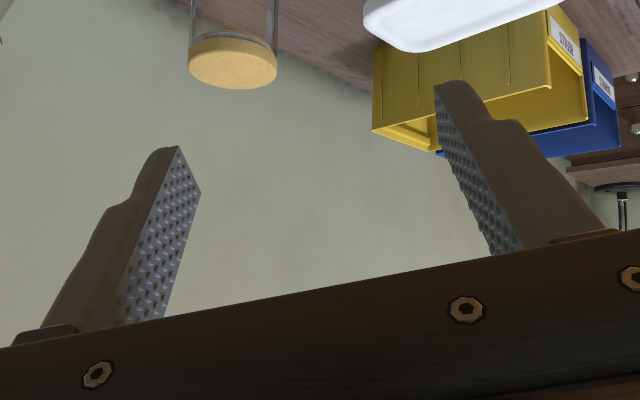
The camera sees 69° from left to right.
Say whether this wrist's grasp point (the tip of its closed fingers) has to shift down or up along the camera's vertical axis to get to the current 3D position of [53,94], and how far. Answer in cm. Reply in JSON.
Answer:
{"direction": "up", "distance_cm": 8.7}

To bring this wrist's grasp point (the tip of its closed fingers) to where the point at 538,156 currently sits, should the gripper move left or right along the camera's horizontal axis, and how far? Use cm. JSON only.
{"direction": "right", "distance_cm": 5.1}

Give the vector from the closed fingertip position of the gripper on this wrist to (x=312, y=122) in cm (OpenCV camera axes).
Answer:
(-0.8, -10.3, 58.2)

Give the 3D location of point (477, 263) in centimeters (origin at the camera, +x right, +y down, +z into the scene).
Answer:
(2.2, 0.9, 6.5)

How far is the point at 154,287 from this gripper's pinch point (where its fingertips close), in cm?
6.6

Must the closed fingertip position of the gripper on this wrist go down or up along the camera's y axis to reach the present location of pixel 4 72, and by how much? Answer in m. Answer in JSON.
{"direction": "up", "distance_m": 0.101}

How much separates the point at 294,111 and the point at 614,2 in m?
0.428

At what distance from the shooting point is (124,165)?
1.679 feet

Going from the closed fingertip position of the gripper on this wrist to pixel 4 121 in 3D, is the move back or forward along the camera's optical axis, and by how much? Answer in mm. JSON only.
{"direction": "forward", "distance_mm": 283}

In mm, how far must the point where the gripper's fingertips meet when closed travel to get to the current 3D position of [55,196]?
400

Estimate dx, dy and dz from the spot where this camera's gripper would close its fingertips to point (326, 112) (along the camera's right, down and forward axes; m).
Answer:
(0.014, -0.123, 0.609)

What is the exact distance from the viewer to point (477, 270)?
2.50 inches

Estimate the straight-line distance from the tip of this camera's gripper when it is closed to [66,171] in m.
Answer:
0.404

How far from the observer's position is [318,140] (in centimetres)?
74.0

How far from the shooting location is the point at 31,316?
1.424 ft

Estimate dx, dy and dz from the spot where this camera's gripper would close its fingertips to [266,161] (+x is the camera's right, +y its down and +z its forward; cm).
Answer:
(-7.2, -3.5, 50.7)

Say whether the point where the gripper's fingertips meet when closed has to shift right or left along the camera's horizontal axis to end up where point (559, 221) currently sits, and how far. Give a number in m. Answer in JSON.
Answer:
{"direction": "right", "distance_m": 0.046}

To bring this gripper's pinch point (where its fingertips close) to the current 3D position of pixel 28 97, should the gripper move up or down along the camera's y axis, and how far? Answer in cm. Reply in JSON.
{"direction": "up", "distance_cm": 8.0}

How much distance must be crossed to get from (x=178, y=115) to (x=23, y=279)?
0.243 meters

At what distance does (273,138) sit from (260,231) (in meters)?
0.136
